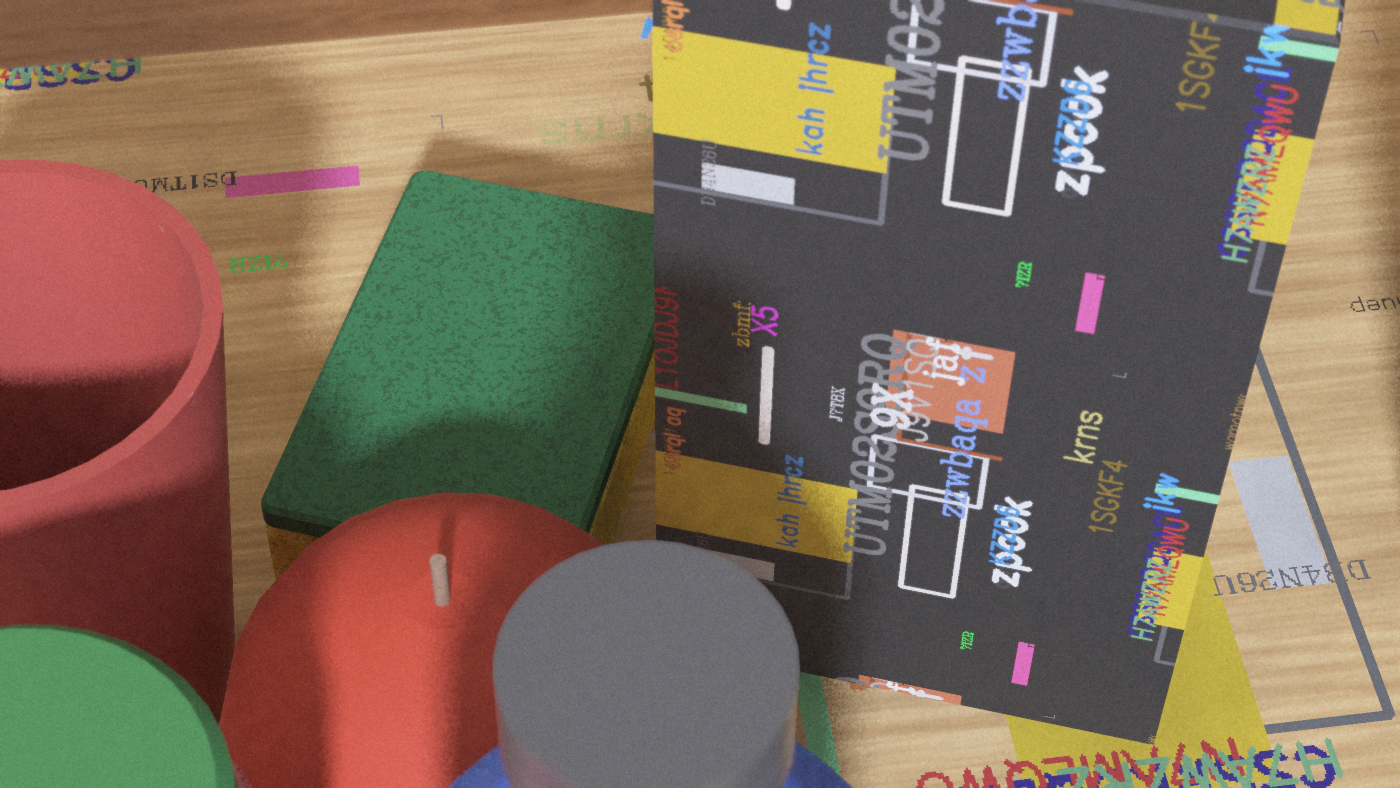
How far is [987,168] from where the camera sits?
367 mm

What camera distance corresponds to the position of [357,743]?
0.39 meters

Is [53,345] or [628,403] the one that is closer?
[53,345]

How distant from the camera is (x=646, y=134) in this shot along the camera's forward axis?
56.4 centimetres

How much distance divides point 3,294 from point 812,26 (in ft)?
0.51

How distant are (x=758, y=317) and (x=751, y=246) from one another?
16mm

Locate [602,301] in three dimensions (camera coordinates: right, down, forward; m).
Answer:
(-0.019, -0.018, 0.495)

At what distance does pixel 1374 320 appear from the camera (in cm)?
53.1

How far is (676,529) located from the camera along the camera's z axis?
0.45 m

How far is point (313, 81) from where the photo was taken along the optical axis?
0.57 metres

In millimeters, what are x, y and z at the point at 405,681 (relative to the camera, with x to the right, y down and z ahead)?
(-44, 43, 391)

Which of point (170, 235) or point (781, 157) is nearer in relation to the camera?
point (781, 157)

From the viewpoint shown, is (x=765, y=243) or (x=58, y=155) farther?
(x=58, y=155)

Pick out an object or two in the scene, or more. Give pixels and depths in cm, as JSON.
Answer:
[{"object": "sponge", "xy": [481, 365], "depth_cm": 48.5}]

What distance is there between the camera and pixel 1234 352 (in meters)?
0.38

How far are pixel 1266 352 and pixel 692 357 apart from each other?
0.16 metres

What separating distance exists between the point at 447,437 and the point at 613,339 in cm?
3.8

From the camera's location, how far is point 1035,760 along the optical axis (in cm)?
46.3
